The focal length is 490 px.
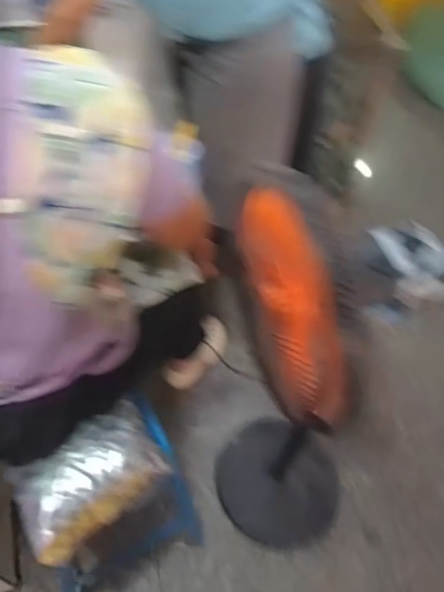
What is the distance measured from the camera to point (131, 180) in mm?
498

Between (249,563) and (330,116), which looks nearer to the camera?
(249,563)

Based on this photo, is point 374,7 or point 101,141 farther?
point 374,7

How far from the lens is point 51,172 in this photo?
45.2 centimetres

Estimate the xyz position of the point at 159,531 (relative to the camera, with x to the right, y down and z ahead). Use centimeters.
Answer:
(-17.2, 62.7, 135.4)

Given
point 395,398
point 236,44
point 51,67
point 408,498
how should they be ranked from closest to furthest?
1. point 51,67
2. point 236,44
3. point 408,498
4. point 395,398

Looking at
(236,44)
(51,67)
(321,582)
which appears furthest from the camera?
(321,582)

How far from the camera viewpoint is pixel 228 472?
142.2 cm

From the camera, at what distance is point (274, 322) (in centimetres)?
61.0

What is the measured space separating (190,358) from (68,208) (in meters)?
1.127

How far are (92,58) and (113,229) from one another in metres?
0.175

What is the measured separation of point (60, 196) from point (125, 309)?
1.104ft

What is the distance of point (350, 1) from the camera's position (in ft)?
5.127

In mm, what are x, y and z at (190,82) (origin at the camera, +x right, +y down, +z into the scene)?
(-83, -558, 1220)

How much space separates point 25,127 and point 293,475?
1.227 meters

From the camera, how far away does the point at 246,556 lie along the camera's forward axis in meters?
1.309

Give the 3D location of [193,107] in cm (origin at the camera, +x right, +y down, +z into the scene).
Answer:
(-7.9, -50.3, 125.0)

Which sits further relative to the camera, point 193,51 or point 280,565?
point 280,565

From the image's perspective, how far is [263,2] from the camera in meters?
1.055

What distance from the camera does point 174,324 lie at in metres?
1.528

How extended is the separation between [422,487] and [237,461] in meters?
0.521

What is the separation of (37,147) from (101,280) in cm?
17.2

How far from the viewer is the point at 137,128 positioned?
48.1cm
